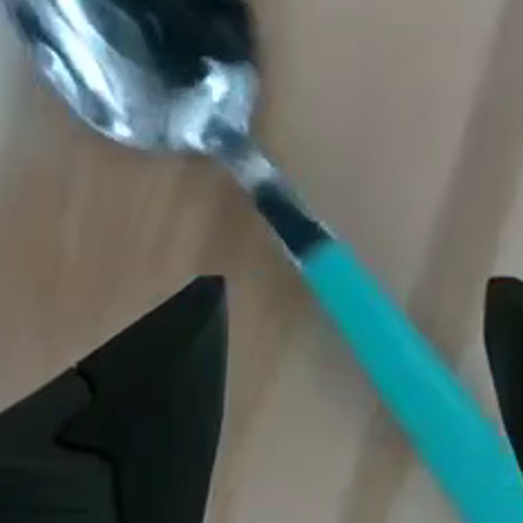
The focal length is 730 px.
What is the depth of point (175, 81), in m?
0.125
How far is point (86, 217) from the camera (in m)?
0.139
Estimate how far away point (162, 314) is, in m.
0.090
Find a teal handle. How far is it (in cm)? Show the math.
Pixel: (459, 443)
Edges: (406, 430), (466, 389)
Span in pixels = √((466 - 406)² + (430 - 389)²) = 73 px
Actual span ≈ 1.5 cm
Depth = focal length · actual span / span in pixels = 730 · 1.5 / 73 = 15.0 cm
